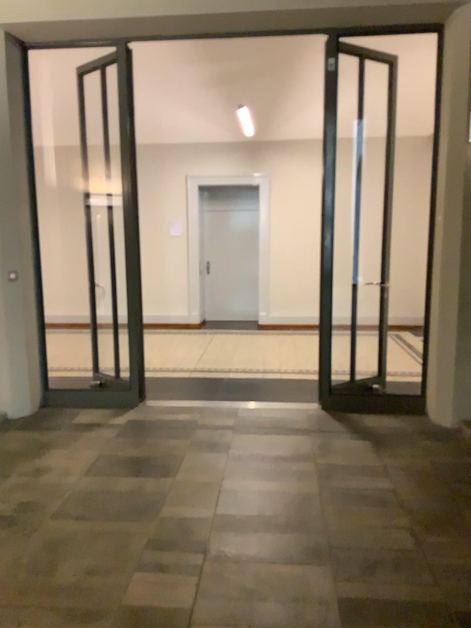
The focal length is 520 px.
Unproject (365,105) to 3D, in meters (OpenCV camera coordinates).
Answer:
(1.16, -1.79, 4.58)

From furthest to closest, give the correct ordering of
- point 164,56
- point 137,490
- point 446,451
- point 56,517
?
point 164,56 > point 446,451 > point 137,490 > point 56,517

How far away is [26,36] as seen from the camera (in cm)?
393

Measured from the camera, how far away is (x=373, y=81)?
4.53m

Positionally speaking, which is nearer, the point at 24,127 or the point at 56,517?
the point at 56,517

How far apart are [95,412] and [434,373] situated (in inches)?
112

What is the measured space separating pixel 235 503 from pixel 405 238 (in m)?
3.06

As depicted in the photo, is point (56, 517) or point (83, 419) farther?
point (83, 419)

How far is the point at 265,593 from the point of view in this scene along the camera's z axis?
2.22 metres

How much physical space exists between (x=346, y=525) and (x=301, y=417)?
1.62 m

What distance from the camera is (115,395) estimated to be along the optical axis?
4770 millimetres

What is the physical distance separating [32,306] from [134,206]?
1228 mm

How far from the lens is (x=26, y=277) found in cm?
434

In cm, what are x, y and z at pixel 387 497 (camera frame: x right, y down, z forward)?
(89, 111, 301)

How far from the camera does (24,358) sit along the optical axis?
14.4 feet

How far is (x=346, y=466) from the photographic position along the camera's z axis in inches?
135

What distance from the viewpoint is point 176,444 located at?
381 cm

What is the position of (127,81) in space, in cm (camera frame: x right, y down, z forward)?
(-89, -189, 431)

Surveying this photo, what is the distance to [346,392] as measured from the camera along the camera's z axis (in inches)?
184

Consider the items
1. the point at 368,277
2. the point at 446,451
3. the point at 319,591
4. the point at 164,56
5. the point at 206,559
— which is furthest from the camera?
the point at 368,277

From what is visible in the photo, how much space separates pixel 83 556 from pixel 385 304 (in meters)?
3.40

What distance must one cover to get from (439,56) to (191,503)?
3.62 meters

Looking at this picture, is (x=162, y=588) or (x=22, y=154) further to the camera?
(x=22, y=154)
